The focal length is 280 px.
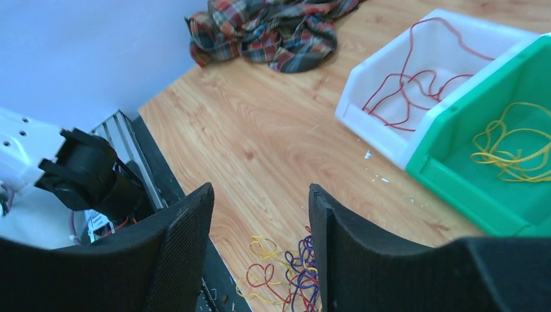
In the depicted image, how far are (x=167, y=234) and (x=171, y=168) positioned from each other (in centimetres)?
42.5

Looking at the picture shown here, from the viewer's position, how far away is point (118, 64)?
61.3 cm

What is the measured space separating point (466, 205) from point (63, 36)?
70.7 centimetres

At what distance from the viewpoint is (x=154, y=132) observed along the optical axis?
56.1 centimetres

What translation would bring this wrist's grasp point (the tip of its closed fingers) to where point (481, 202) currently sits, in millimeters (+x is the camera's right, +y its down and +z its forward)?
(189, 23, 94)

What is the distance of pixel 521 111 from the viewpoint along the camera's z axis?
314mm

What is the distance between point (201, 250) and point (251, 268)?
0.746ft

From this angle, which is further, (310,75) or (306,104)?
(310,75)

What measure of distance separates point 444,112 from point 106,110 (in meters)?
0.679

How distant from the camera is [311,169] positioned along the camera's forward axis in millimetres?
377

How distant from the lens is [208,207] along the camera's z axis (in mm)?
136

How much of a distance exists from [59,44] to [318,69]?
1.652 feet

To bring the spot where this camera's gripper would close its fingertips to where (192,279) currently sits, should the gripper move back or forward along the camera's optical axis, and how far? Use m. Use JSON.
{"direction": "back", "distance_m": 0.041}

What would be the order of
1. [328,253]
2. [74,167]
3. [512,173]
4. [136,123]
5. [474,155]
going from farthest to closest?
[136,123]
[74,167]
[474,155]
[512,173]
[328,253]

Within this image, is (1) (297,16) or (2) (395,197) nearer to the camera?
(2) (395,197)

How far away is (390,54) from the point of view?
343mm

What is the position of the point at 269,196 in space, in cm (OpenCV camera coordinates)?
(-0.4, 5.7, 37.7)

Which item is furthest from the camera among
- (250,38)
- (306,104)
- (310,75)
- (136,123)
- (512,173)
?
(136,123)

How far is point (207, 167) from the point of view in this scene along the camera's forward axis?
1.483ft

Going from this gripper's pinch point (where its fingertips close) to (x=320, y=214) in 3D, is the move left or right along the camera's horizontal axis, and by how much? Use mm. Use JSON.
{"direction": "right", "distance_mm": 25}

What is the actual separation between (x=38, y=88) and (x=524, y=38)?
2.560ft

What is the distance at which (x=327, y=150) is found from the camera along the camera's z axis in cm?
38.6

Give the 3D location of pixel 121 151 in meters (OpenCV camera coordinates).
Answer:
(-0.309, -0.007, 0.568)

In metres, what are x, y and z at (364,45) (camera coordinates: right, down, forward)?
(0.160, -0.191, 0.487)

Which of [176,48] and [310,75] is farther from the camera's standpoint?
[176,48]

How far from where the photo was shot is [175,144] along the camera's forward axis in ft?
1.689

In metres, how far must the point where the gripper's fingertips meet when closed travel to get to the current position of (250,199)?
0.242
